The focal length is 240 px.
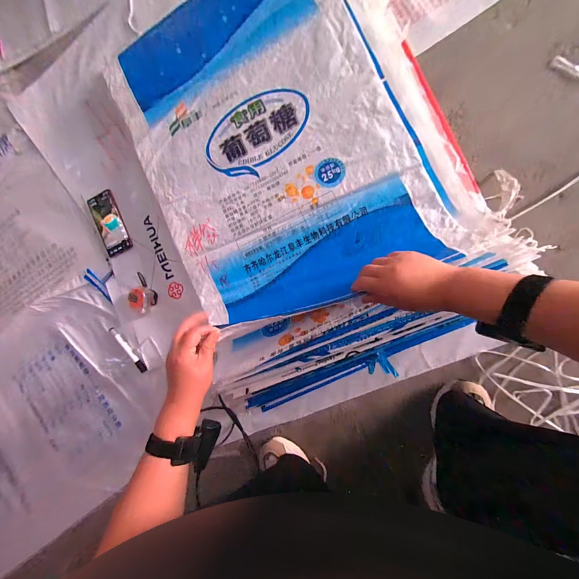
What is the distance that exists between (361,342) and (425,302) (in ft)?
0.415

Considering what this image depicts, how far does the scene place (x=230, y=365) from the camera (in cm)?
47.9

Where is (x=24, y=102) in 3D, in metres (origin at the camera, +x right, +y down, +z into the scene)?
(-0.745, -0.526, 0.684)

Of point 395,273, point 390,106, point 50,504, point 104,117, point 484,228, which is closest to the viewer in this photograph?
point 395,273

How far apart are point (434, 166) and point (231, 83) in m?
0.460

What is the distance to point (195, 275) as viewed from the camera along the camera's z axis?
55.5 cm

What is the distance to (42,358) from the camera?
0.692m

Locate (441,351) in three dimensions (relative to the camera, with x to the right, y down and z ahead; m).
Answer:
(0.319, 0.129, 0.511)

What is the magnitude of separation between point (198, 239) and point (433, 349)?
1.852 ft

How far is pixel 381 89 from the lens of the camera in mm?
482

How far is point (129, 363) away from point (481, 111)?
1.014 meters

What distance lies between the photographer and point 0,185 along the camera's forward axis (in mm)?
698

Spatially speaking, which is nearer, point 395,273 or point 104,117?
point 395,273

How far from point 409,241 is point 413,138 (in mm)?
201

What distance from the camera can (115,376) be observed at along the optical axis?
649mm

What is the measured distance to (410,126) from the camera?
1.562 feet

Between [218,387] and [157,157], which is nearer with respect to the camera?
[218,387]

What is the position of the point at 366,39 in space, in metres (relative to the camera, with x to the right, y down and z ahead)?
(0.152, -0.493, 0.481)

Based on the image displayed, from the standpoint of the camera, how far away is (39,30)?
0.690 m

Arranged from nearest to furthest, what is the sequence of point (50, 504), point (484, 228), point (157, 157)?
point (484, 228) → point (157, 157) → point (50, 504)

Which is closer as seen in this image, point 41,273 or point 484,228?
point 484,228

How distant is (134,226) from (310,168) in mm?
469

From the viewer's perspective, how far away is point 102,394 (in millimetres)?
656
